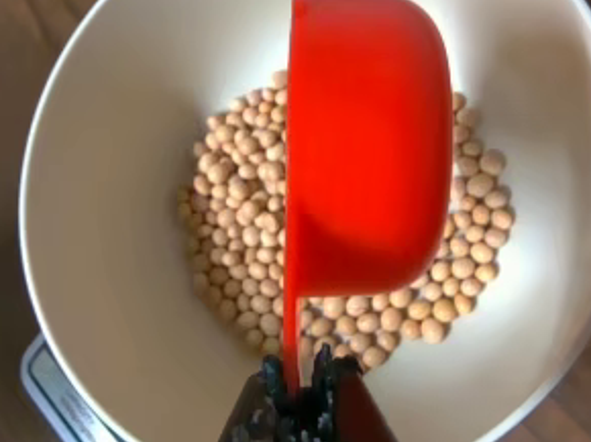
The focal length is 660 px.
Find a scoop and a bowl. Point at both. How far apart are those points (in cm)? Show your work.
Scoop: pixel (369, 127), depth ≈ 10.1 cm
Bowl: pixel (176, 45), depth ≈ 22.8 cm
Offset across the image ≈ 6.4 cm
Depth offset = 22.8 − 10.1 = 12.7 cm
Distance = √(offset across the image² + depth offset²) = √(6.4² + 12.7²) = 14.2 cm
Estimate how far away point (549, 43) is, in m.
0.175
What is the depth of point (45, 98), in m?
0.204
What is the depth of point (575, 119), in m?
0.172
